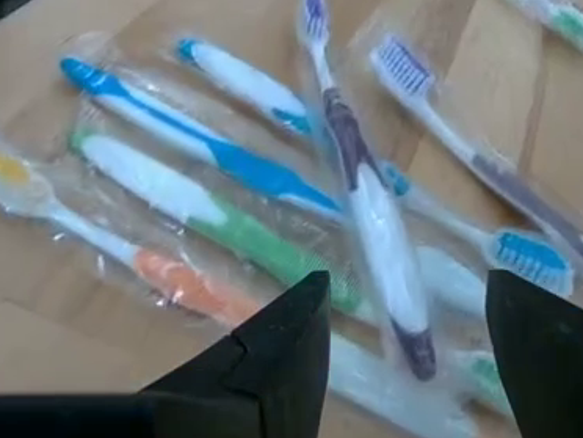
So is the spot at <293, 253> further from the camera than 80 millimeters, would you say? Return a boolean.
True

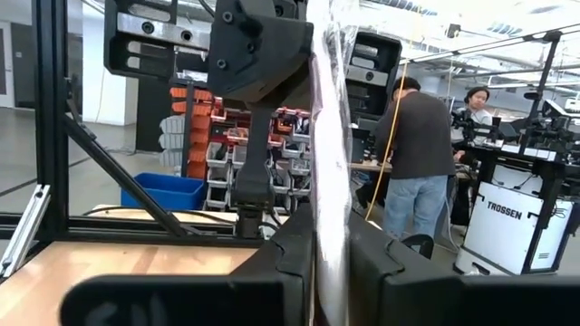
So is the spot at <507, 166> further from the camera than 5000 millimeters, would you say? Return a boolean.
False

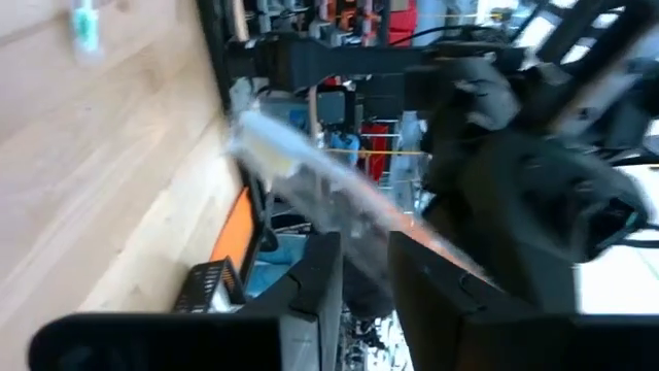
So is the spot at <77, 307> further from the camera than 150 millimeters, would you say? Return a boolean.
True

